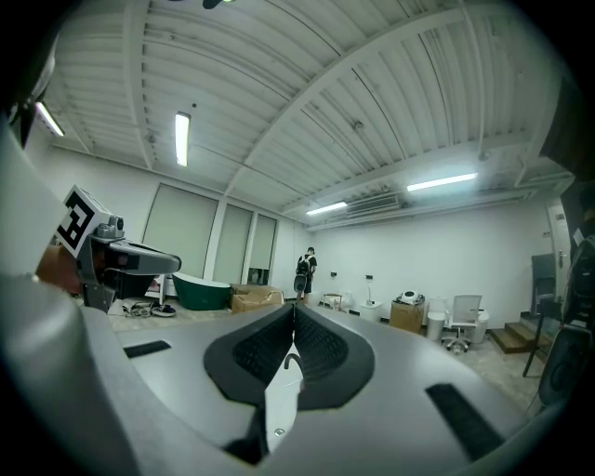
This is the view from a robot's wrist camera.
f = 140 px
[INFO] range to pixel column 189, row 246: 2.94 m.
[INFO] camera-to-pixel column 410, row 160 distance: 1.64 m.
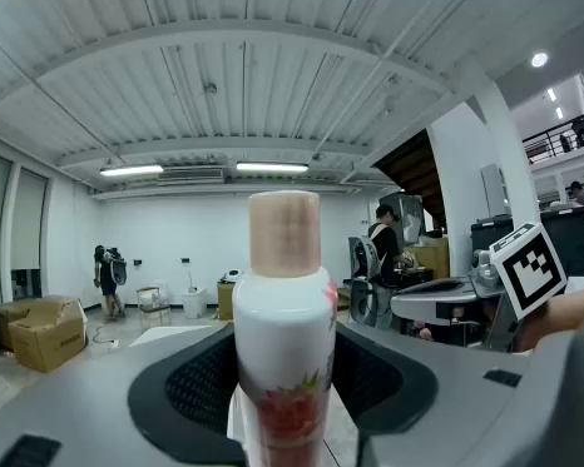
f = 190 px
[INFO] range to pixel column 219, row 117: 2.11 m.
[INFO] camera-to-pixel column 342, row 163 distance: 3.70 m.
